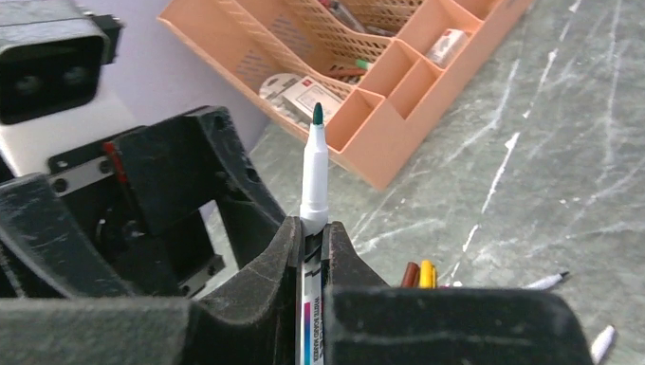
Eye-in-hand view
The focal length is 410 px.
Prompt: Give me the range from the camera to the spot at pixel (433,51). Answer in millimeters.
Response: Around 531 millimeters

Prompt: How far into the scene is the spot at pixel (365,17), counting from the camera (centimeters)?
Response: Around 70.9 centimeters

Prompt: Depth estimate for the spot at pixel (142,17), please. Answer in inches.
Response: Around 26.7 inches

